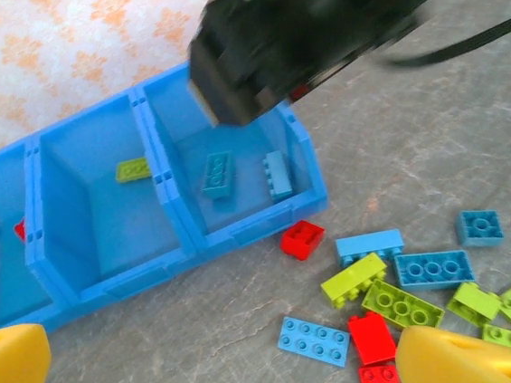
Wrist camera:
Input: Suppose a leash fixed at the camera lets a toy go as far as the lime brick at column 133, row 169 at most. Could the toy get to the flat blue brick at column 317, row 340?
Output: yes
Input: Tapping the lime brick at column 133, row 169 on its right side as the camera sees it: will that move the lime brick at column 133, row 169 away from the single red brick at column 301, row 238?
Output: yes
Input: A person faces the camera. To push the flat blue brick at column 317, row 340 toward the lime brick at column 133, row 169, which way should they slide it, their left or right?
Output: right
Input: Suppose both were swapped for identical balls at the same spots. Which ball would appear tinier, the lime brick at column 133, row 169 or the flat blue brick at column 317, row 340?
Output: the lime brick
